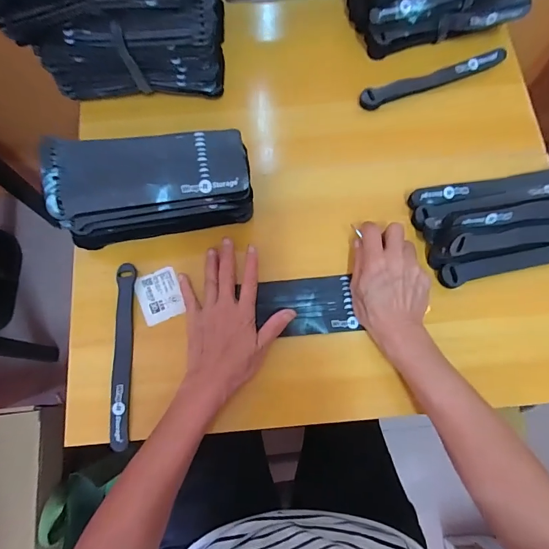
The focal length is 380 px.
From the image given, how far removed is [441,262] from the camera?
1.440 feet

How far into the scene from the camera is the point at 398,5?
488 millimetres

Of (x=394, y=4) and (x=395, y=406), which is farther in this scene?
(x=394, y=4)

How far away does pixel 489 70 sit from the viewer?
52.6 cm

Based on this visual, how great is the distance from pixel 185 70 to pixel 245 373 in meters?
0.37

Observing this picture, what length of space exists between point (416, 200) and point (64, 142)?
1.281ft

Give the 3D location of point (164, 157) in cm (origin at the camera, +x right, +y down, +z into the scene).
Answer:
(-11.4, -12.1, 39.5)

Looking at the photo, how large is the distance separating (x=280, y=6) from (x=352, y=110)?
0.665 ft

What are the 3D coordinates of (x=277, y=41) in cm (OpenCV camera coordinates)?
(0.4, -33.5, 55.8)

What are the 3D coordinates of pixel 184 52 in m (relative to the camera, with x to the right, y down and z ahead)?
(-0.106, -0.260, 0.452)

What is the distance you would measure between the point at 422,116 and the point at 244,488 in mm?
556

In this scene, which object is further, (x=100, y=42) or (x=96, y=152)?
(x=100, y=42)

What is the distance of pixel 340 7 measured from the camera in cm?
56.9

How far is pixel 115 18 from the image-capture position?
404mm

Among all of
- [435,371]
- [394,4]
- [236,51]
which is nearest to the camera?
[435,371]

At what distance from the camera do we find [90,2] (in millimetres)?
382

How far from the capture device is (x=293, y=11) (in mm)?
574

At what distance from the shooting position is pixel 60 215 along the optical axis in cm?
37.9

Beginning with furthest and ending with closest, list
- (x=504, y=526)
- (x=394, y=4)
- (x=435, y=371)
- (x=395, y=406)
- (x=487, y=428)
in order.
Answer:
(x=394, y=4) → (x=395, y=406) → (x=435, y=371) → (x=487, y=428) → (x=504, y=526)

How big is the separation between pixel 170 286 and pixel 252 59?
345 mm

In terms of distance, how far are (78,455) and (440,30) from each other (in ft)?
2.70

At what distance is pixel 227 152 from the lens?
399 mm

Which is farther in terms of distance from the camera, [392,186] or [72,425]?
[392,186]
